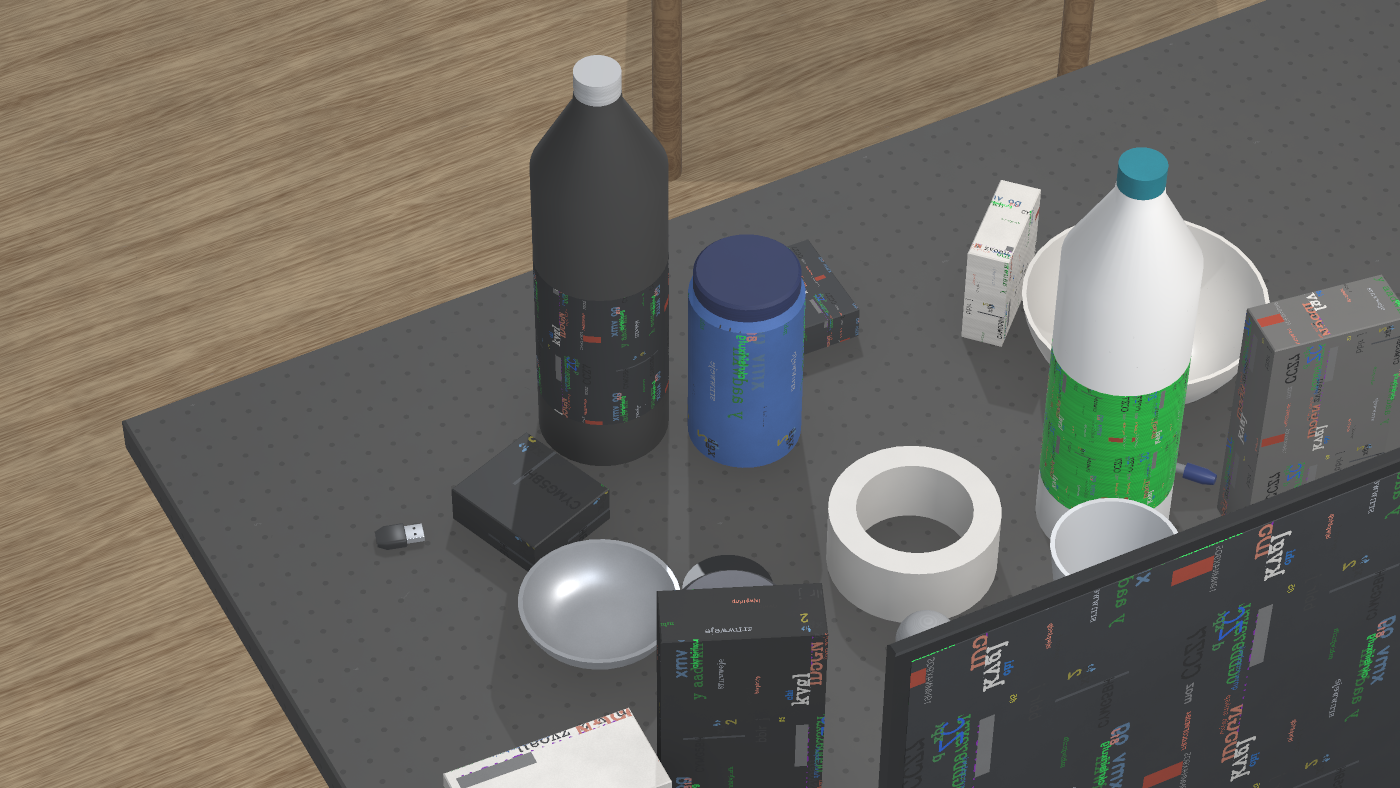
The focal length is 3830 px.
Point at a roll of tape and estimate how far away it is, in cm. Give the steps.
Pixel: (913, 493)
Edges: (827, 530), (999, 538)
Size in pixels = √((999 − 827)² + (538 − 530)²) = 172 px
Real size ≈ 11.0 cm
Depth = focal length × real size ÷ size in pixels = 3830 × 11.0 ÷ 172 = 244.9 cm
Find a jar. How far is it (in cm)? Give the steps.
Pixel: (745, 351)
Edges: (688, 351), (803, 351)
Size in pixels = 803 − 688 = 115 px
Real size ≈ 7.5 cm
Depth = focal length × real size ÷ size in pixels = 3830 × 7.5 ÷ 115 = 249.8 cm
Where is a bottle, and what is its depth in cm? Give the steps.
Pixel: (601, 274)
Edges: (533, 260), (668, 260)
Size in pixels = 668 − 533 = 135 px
Real size ≈ 8.6 cm
Depth = focal length × real size ÷ size in pixels = 3830 × 8.6 ÷ 135 = 244.0 cm
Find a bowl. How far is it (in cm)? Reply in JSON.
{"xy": [595, 603], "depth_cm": 246.9}
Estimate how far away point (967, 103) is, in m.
3.76
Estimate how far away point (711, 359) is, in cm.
248.6
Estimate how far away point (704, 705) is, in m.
2.26
